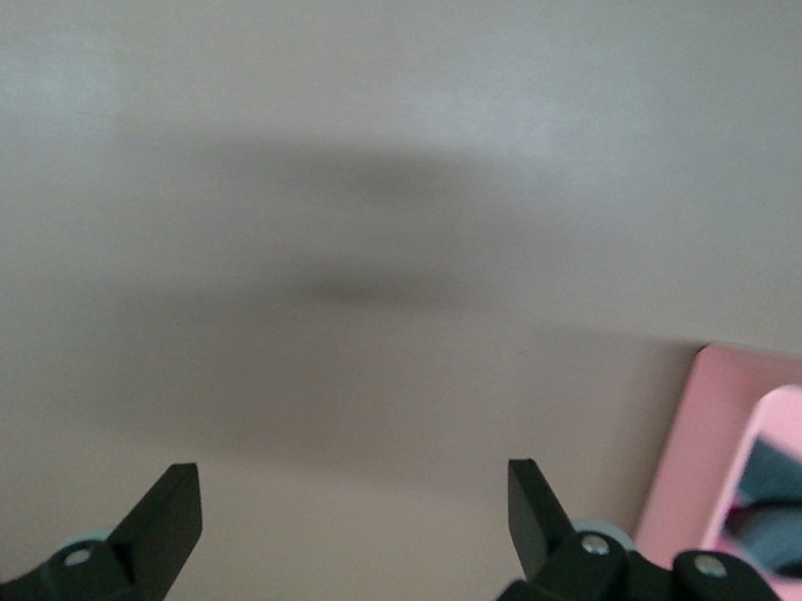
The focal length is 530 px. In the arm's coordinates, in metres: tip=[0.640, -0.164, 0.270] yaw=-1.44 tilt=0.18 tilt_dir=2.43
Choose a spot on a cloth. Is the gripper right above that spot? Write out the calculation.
Cloth: at (781, 500)
Where the gripper would land: (419, 273)
Error right in the image ≈ 0.292 m
Error up in the image ≈ -0.177 m
Image right, in the arm's axes = (cos(yaw), sin(yaw)) = (cos(-1.44), sin(-1.44)) = (0.130, -0.991)
Image up, in the arm's axes = (-sin(yaw), cos(yaw)) = (0.991, 0.130)
Move = error right × image right + error up × image up = 0.292 × (0.130, -0.991) + (-0.177) × (0.991, 0.130) = (-0.137, -0.312) m
Target = tip + move = (0.640, -0.164) + (-0.137, -0.312) = (0.503, -0.476) m
Distance to move = √((-0.137)² + (-0.312)²) = 0.341 m
Lined up (within 0.02 m)? 0.341 ≥ 0.02, so no
